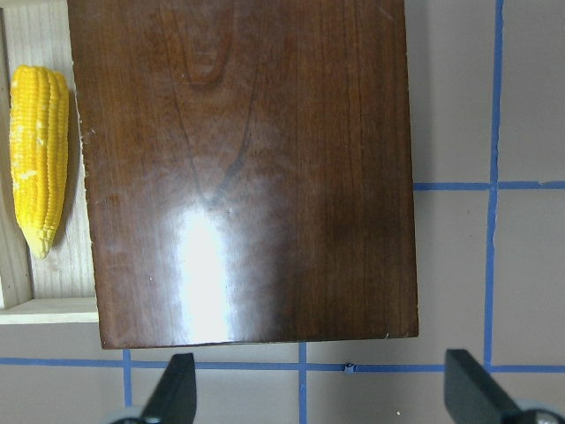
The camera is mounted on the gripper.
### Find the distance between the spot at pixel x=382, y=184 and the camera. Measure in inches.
about 12.4in

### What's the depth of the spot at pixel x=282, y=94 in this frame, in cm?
about 31.4cm

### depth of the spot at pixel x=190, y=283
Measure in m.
about 0.329m

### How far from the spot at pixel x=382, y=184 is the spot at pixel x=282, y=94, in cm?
about 10.3cm

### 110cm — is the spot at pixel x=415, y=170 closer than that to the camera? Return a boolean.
true

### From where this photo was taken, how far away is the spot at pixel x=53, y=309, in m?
about 0.395m

